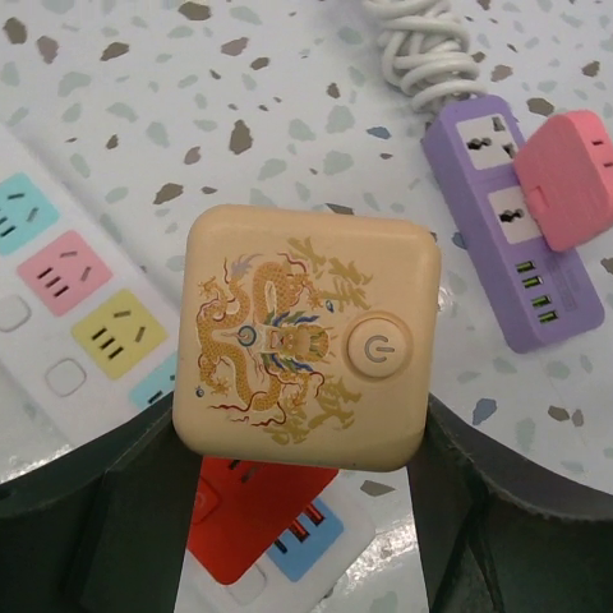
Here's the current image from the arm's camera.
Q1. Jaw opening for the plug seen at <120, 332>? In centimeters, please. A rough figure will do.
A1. 3 cm.

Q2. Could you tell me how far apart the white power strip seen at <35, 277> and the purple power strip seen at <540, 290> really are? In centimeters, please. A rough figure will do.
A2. 27 cm.

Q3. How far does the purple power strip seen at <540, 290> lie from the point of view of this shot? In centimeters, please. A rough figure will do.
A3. 28 cm.

